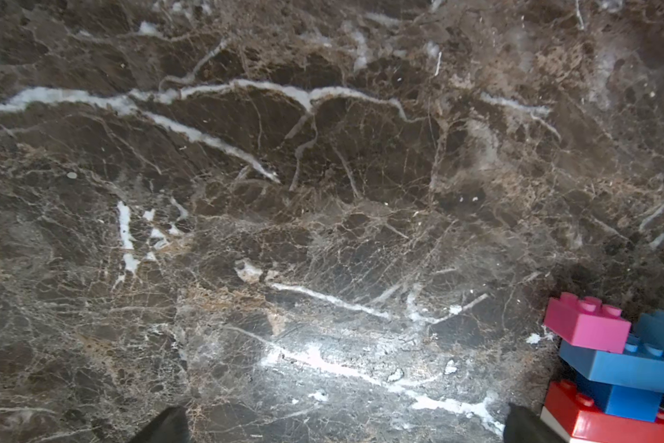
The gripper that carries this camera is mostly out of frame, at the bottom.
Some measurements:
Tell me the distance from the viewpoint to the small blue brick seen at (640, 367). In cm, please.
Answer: Estimated at 18.6 cm.
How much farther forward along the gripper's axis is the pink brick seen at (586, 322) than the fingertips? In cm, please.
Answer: That'd be 8.7 cm.
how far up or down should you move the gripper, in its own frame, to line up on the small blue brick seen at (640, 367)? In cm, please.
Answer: Move 5.4 cm down.
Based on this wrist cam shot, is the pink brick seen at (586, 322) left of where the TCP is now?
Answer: No
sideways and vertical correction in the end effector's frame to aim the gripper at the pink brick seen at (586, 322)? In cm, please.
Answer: Shift 14.3 cm to the right and 3.4 cm down.
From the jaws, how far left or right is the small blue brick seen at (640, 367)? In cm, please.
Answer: About 17.2 cm to the right.
